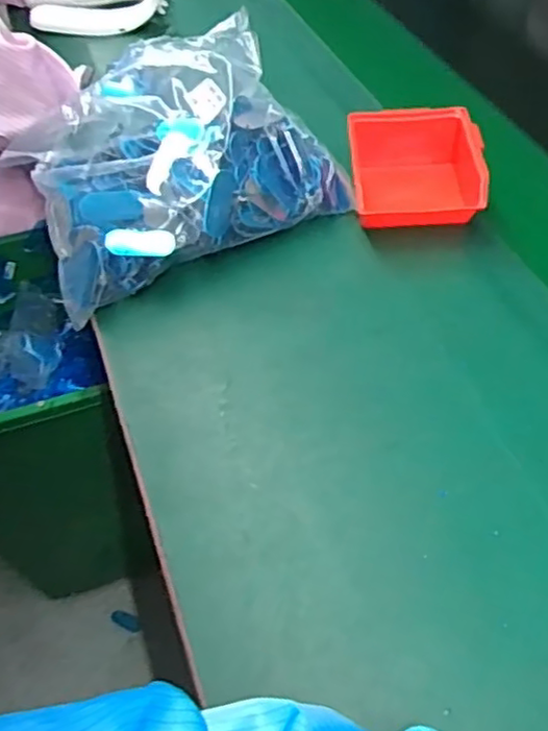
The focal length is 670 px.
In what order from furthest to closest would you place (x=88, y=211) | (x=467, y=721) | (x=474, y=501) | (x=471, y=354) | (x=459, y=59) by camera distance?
1. (x=459, y=59)
2. (x=88, y=211)
3. (x=471, y=354)
4. (x=474, y=501)
5. (x=467, y=721)

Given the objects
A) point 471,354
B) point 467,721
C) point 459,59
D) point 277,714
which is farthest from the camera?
point 459,59

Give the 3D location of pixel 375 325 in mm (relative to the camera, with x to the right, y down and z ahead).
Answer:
(89, -35, 577)

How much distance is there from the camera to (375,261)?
2.073 ft

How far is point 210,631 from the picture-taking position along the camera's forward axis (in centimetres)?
43.1

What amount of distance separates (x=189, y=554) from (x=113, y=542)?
0.841 m

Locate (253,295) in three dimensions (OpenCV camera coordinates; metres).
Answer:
(-0.018, -0.065, 0.622)

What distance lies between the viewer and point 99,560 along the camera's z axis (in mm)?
1261

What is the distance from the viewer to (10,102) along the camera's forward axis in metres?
0.736

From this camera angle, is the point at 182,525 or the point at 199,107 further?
the point at 199,107

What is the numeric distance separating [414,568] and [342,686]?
0.284ft

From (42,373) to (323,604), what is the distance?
634 millimetres

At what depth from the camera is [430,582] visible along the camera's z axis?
0.438 meters

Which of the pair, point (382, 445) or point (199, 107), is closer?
point (382, 445)

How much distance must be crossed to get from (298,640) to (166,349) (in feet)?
0.865

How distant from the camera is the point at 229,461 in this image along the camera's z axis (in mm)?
514

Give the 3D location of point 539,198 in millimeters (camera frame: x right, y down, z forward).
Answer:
(264, -166, 645)

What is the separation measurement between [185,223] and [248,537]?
0.285 metres

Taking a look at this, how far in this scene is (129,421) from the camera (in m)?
0.534

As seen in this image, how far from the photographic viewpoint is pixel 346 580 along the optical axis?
1.456ft

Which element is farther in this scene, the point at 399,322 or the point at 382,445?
the point at 399,322

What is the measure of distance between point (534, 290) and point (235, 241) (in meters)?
0.276

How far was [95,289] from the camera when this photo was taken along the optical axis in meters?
0.606
